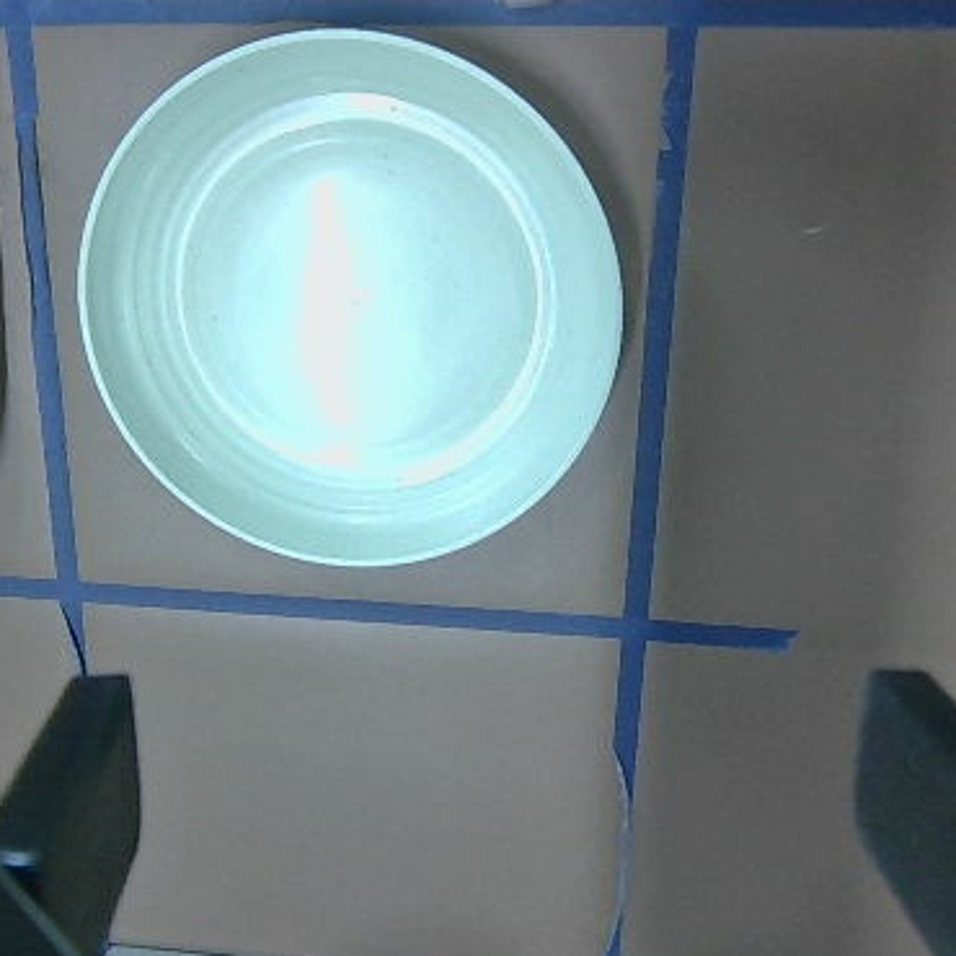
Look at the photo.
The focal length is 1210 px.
Query: Work out how much the end effector should move sideways and vertically to point at the plate at (350, 295).
Result: Left by 3.9 centimetres, up by 2.0 centimetres.
Query: How far does the plate at (350, 295) lie from the point of view of this shot?
Result: 44.8 centimetres.
